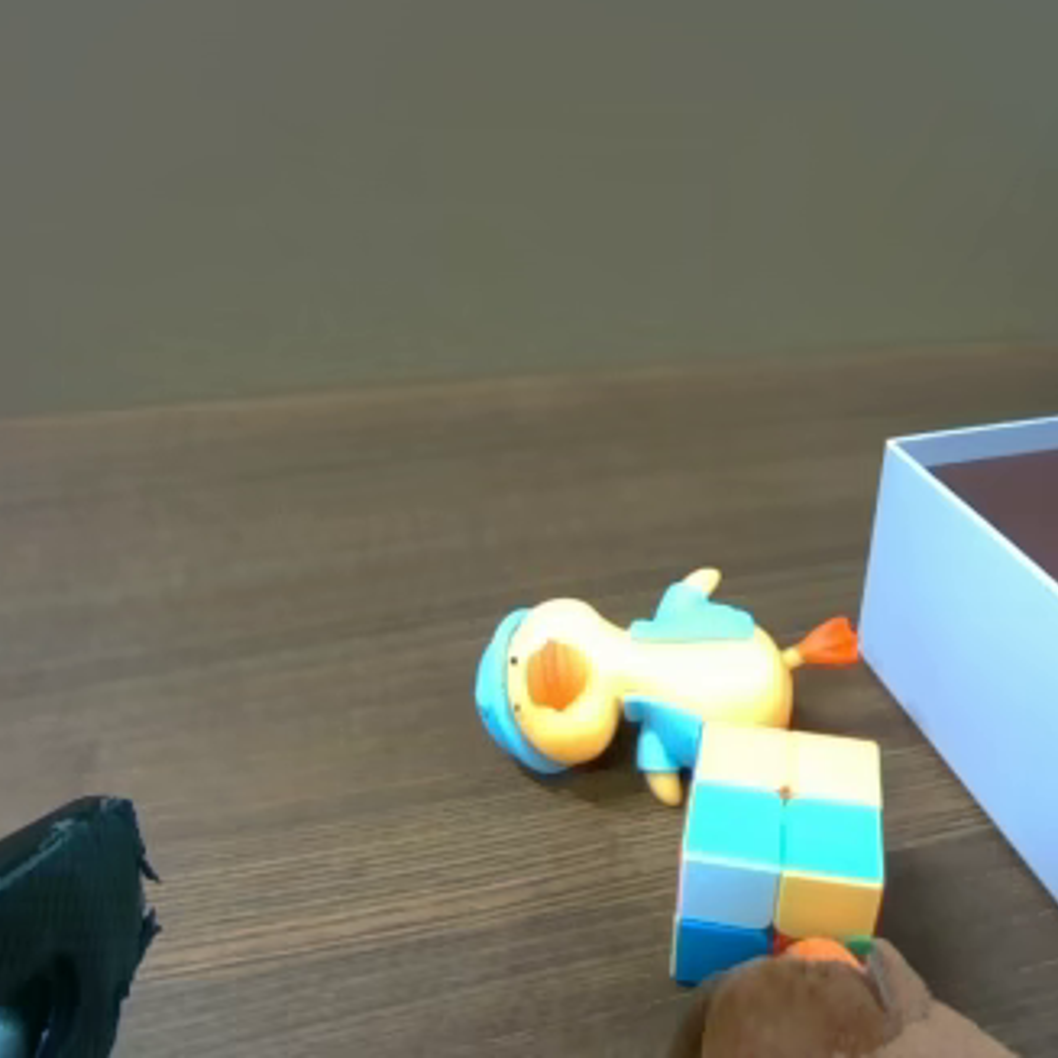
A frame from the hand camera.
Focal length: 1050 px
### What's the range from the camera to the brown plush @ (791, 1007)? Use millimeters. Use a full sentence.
The z-distance from the camera to the brown plush @ (791, 1007) is 207 millimeters.

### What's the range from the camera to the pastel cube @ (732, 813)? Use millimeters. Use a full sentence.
The z-distance from the camera to the pastel cube @ (732, 813) is 266 millimeters.

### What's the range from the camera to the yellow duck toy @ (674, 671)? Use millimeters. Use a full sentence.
The z-distance from the camera to the yellow duck toy @ (674, 671) is 327 millimeters.

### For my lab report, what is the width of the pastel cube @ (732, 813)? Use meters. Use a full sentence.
The width across the pastel cube @ (732, 813) works out to 0.02 meters.

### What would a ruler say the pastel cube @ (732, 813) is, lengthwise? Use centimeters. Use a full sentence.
Taking its longest dimension, the pastel cube @ (732, 813) measures about 3 centimeters.

